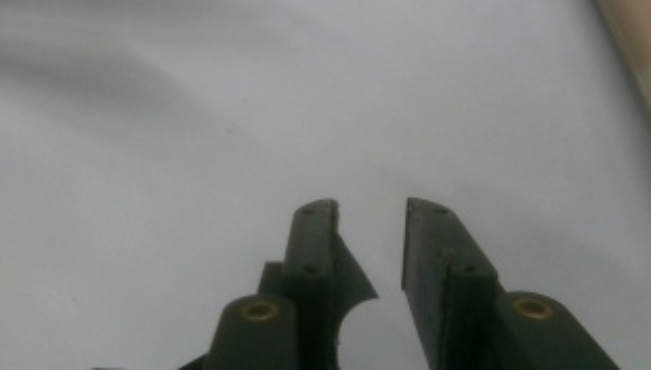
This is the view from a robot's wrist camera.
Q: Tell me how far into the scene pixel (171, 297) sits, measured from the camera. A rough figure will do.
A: Approx. 16 cm
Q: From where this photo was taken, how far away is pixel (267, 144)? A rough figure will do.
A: Approx. 17 cm
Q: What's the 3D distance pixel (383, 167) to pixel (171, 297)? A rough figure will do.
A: Approx. 9 cm
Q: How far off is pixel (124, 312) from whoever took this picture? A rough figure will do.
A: Approx. 16 cm
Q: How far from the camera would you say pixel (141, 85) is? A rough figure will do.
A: Approx. 19 cm
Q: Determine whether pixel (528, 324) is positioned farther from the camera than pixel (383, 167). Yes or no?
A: No
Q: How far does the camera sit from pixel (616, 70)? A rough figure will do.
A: Approx. 16 cm
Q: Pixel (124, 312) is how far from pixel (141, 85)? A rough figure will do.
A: Approx. 9 cm
